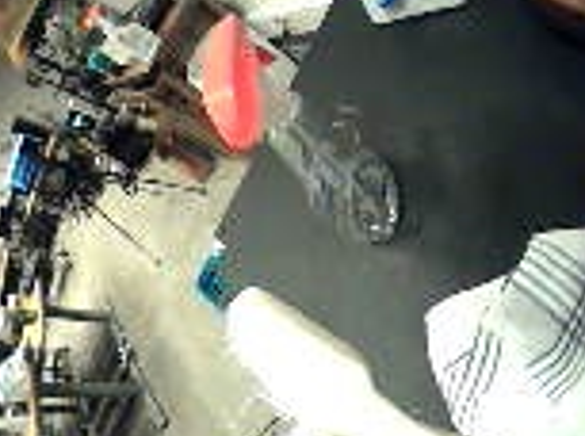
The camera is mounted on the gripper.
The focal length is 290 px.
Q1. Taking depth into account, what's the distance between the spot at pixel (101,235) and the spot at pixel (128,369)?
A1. Close to 168.7 cm.

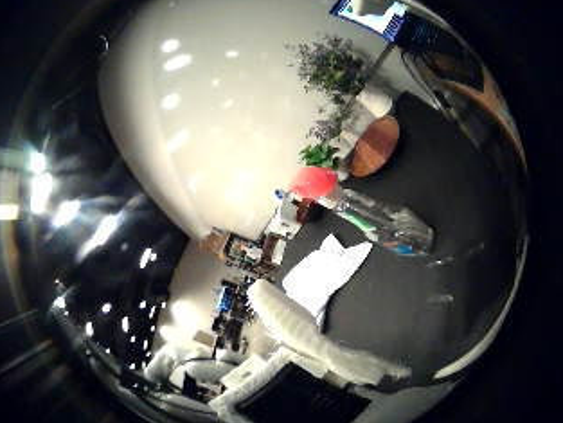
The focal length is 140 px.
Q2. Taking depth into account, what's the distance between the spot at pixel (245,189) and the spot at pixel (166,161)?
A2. Close to 158.3 cm.

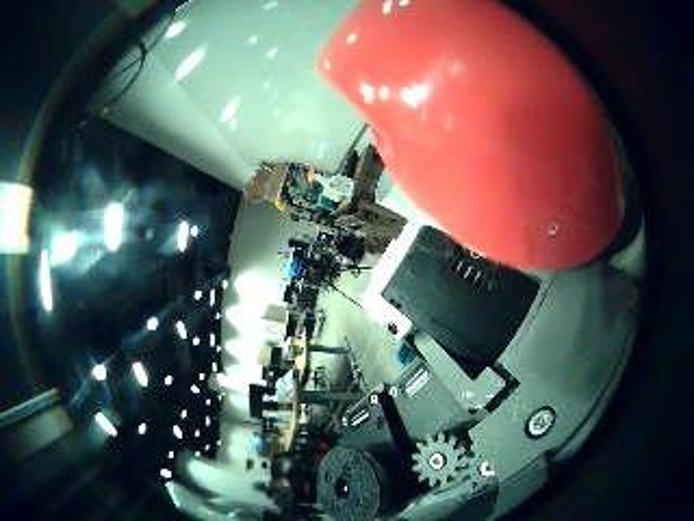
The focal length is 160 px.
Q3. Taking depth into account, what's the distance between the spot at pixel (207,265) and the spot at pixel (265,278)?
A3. Close to 197.4 cm.

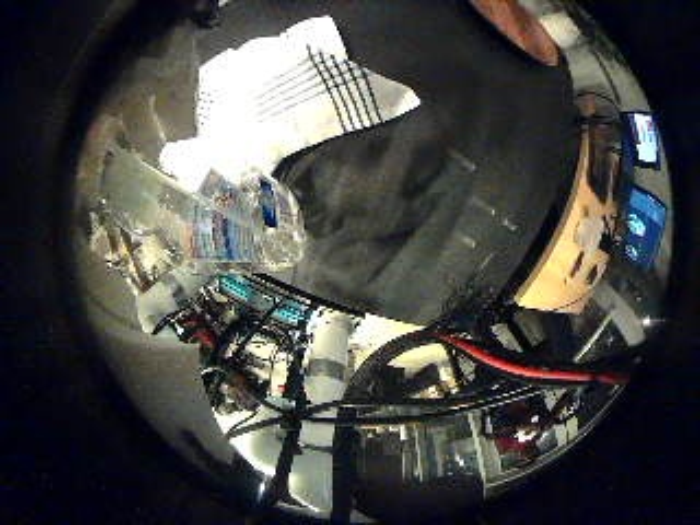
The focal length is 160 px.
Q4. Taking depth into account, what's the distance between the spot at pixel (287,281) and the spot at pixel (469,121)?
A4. Close to 41.1 cm.

